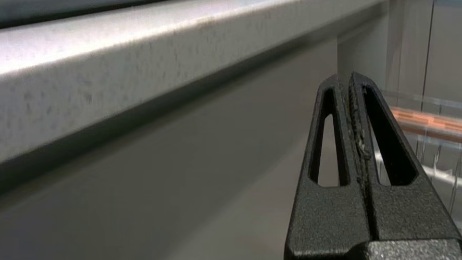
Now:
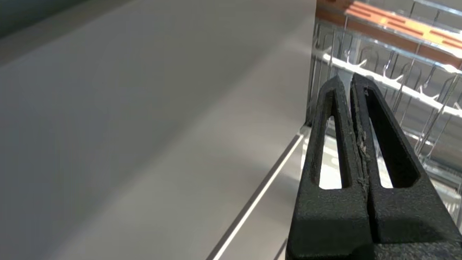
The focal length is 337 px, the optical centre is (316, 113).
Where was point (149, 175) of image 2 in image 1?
[225, 215]
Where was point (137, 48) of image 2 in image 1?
[228, 121]
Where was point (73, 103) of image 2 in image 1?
[195, 149]
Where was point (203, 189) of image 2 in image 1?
[258, 242]
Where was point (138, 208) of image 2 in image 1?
[216, 241]
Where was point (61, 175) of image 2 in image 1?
[182, 196]
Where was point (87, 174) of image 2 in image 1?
[194, 200]
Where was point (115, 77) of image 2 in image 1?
[216, 137]
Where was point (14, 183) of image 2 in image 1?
[163, 193]
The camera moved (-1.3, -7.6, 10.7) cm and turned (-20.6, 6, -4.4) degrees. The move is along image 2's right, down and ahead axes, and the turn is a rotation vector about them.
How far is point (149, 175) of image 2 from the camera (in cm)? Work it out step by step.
Match in image 1: (225, 215)
Lens distortion: small
Without the rotation = (225, 215) rotated by (20.6, -6, 4.4) degrees = (187, 84)
Disparity in y = 84 - 175 = -91 px
Pixels from centre = 84 - 113 = -29 px
Depth = (focal length · move down - pixels from centre · move ahead) / disparity = (337 · (-7.6) - (-29) · 10.7) / (-91) = (-2561.2 - (-310.3)) / (-91) = -2250.9 / (-91) = 24.7 cm
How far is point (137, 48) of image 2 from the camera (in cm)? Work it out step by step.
Match in image 1: (228, 121)
Lens distortion: small
Without the rotation = (228, 121) rotated by (20.6, -6, 4.4) degrees = (186, -16)
Disparity in y = -16 - 48 = -64 px
Pixels from centre = -16 - 113 = -129 px
Depth = (focal length · move down - pixels from centre · move ahead) / disparity = (337 · (-7.6) - (-129) · 10.7) / (-64) = (-2561.2 - (-1380.3)) / (-64) = -1180.9 / (-64) = 18.5 cm
